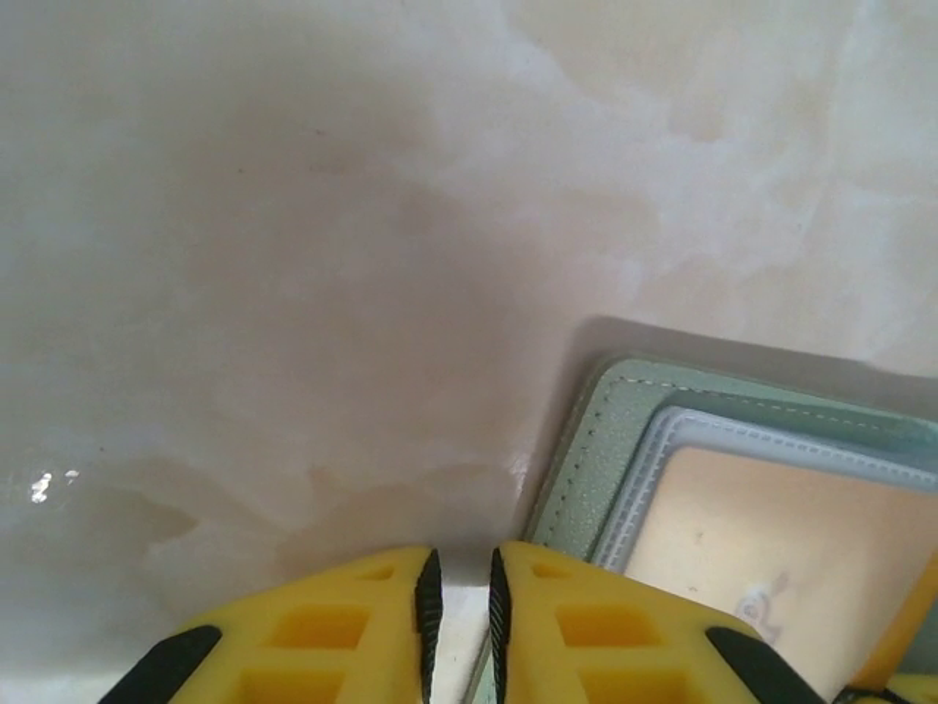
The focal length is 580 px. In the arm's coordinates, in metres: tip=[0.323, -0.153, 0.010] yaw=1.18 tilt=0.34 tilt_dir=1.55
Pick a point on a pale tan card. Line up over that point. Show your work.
Pale tan card: pixel (809, 553)
Going straight down, the gripper lands at: (464, 567)
Gap right in the image ≈ 0.061 m
Gap up in the image ≈ -0.004 m
Image right, in the arm's axes = (cos(yaw), sin(yaw)) = (cos(1.18), sin(1.18)) = (0.381, 0.925)
Image up, in the arm's axes = (-sin(yaw), cos(yaw)) = (-0.925, 0.381)
Move = gap right * image right + gap up * image up = 0.061 * (0.381, 0.925) + (-0.004) * (-0.925, 0.381) = (0.027, 0.055) m
Target = tip + move = (0.323, -0.153) + (0.027, 0.055) = (0.350, -0.098) m
Distance to move = sqrt(0.027^2 + 0.055^2) = 0.061 m
Already lined up (within 0.02 m)? 0.061 >= 0.02, so no
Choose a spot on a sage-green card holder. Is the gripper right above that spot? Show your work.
Sage-green card holder: pixel (630, 389)
Going straight down, the gripper lands at: (464, 567)
Gap right in the image ≈ 0.027 m
Gap up in the image ≈ 0.029 m
Image right, in the arm's axes = (cos(yaw), sin(yaw)) = (cos(1.18), sin(1.18)) = (0.381, 0.925)
Image up, in the arm's axes = (-sin(yaw), cos(yaw)) = (-0.925, 0.381)
Move = gap right * image right + gap up * image up = 0.027 * (0.381, 0.925) + 0.029 * (-0.925, 0.381) = (-0.017, 0.036) m
Target = tip + move = (0.323, -0.153) + (-0.017, 0.036) = (0.306, -0.117) m
Distance to move = sqrt((-0.017)^2 + 0.036^2) = 0.040 m
Lined up (within 0.02 m)? 0.040 >= 0.02, so no
